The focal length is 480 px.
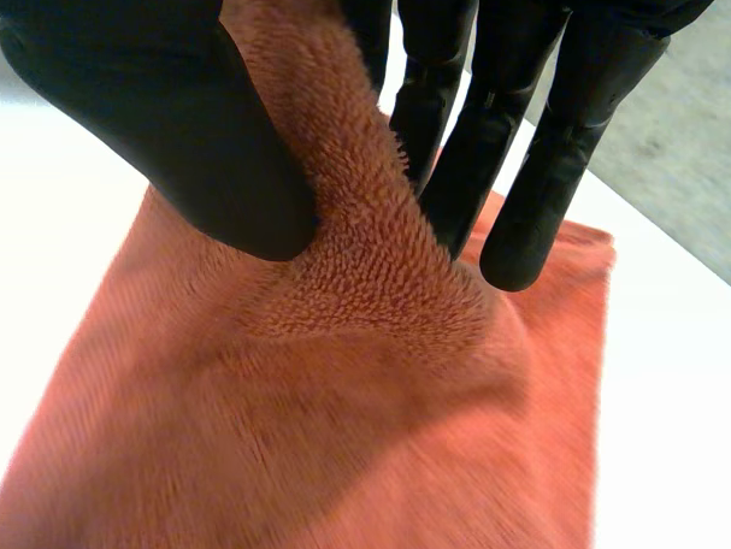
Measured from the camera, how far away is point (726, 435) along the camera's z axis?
0.405 meters

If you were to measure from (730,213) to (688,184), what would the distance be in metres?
0.062

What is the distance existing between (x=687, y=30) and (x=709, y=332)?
1.233 ft

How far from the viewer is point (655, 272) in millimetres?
544

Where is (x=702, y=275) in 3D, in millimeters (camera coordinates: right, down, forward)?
(432, 1, 602)

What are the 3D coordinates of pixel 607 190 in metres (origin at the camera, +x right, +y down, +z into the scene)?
(0.340, -0.118, 0.664)

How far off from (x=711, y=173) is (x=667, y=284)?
19.0cm

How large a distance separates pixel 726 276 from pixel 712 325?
0.563ft

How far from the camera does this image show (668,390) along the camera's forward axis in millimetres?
412

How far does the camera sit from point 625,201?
0.666 meters

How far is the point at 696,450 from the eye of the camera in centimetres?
38.2

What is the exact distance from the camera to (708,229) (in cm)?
62.6

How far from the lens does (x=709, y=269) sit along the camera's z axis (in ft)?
2.098

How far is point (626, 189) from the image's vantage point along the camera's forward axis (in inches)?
26.38

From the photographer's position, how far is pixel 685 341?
18.36 inches

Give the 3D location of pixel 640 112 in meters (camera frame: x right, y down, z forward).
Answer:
(0.371, -0.219, 0.636)
